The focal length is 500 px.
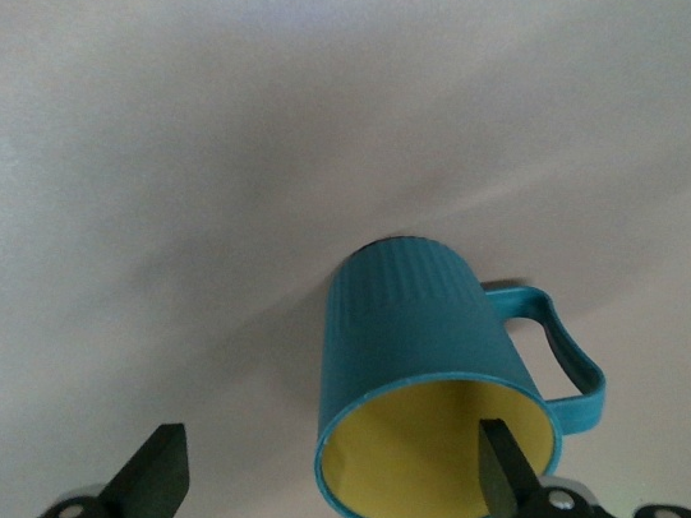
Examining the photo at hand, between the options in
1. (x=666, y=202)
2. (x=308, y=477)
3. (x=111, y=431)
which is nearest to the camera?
(x=666, y=202)

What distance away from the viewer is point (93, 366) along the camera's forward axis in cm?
26.9

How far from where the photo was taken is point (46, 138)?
21.0cm

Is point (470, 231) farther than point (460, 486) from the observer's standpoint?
Yes

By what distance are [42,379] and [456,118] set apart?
0.253 m

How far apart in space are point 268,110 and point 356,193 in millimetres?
52

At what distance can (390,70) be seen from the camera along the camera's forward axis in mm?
199

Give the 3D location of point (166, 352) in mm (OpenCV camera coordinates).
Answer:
(-94, 49, 265)

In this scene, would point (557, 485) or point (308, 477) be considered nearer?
point (557, 485)

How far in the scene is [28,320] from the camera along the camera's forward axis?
10.00 inches

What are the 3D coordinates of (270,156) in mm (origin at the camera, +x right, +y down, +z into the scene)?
(-32, -45, 215)

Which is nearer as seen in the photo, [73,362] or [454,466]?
[454,466]

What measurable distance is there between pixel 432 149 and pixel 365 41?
0.175 feet

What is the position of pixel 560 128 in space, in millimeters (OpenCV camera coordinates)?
(94, -58, 211)

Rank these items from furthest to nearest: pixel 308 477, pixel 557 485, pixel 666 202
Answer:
pixel 308 477
pixel 666 202
pixel 557 485

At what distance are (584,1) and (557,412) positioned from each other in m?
0.160

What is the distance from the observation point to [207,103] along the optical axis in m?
0.204

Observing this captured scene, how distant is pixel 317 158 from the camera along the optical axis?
0.709 feet

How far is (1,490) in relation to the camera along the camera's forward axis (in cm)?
31.3

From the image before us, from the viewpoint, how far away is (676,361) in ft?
0.916

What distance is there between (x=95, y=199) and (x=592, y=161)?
0.225m

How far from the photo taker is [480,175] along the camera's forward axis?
0.221 meters

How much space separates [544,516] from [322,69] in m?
0.170
